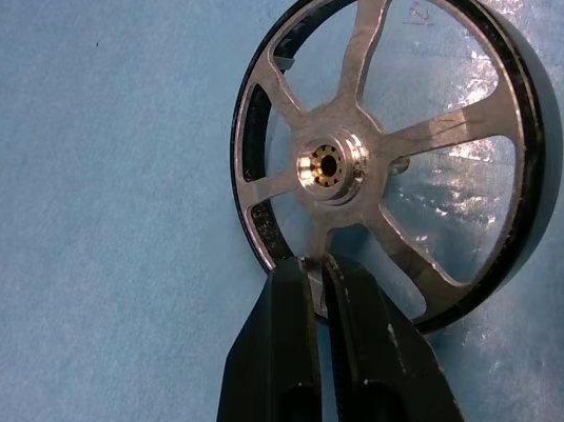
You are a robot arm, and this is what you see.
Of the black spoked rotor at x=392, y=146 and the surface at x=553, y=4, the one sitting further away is the surface at x=553, y=4.
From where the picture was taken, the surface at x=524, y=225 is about 7.8 centimeters away.
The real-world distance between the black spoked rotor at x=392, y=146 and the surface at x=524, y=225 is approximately 3.1 centimeters.
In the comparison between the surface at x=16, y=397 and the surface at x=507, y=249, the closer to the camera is the surface at x=507, y=249.
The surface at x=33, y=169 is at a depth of 17.8 centimeters.
